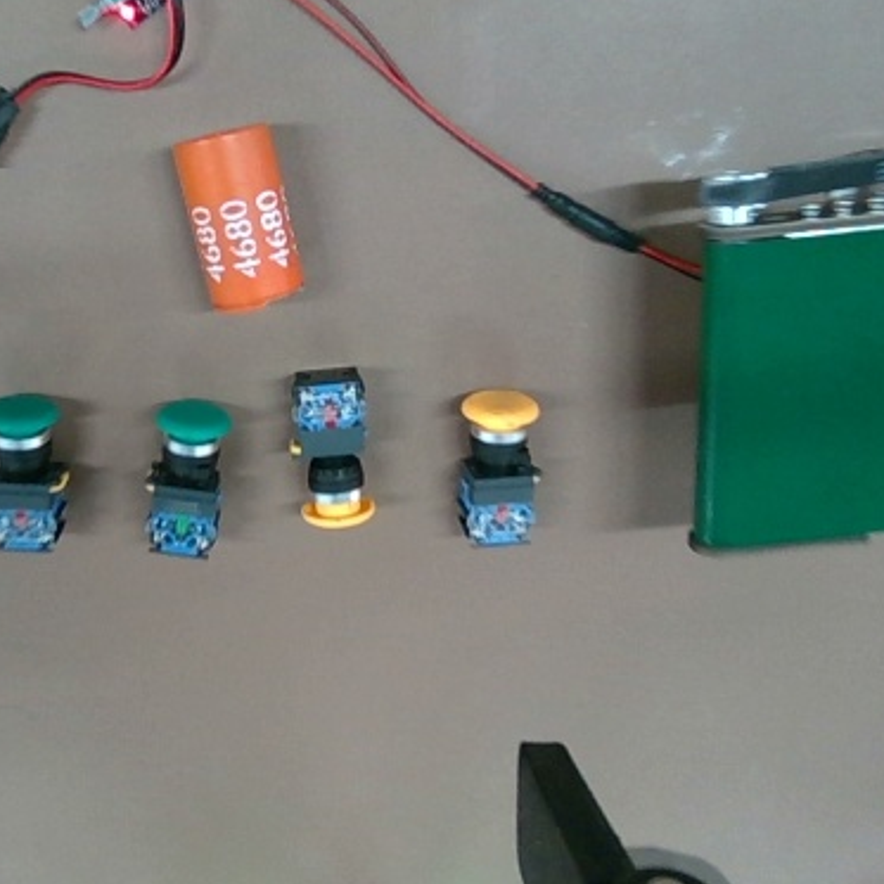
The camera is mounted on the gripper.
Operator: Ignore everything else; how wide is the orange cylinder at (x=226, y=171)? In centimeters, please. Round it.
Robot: Around 4 centimeters, I'd say.
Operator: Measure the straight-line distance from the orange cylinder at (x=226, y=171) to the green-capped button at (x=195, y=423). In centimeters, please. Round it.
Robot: 13 centimeters
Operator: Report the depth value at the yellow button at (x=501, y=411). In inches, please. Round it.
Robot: About 18 inches from the camera.
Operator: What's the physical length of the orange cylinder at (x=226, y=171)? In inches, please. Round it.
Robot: Looks like 3 inches.
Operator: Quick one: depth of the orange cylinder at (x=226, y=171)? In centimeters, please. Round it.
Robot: About 41 centimeters from the camera.
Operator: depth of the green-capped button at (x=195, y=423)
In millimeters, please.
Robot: It's 464 millimeters away.
